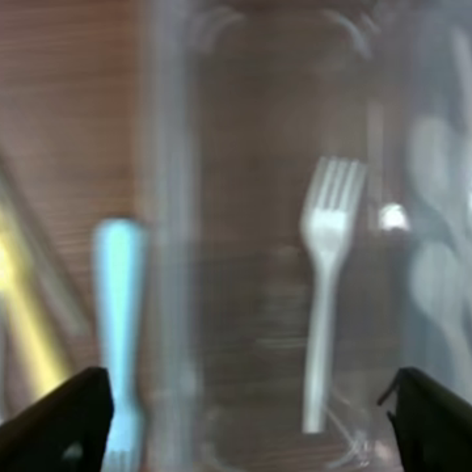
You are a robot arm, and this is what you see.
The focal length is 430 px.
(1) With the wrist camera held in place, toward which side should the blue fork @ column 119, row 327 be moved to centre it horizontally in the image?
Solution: Right.
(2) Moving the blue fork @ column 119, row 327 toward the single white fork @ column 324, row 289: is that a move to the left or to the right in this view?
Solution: Right.
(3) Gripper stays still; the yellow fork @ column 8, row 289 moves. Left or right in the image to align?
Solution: Right.
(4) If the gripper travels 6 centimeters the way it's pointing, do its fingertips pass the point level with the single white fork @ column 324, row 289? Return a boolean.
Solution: False
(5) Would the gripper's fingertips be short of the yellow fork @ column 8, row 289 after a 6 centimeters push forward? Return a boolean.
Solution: True
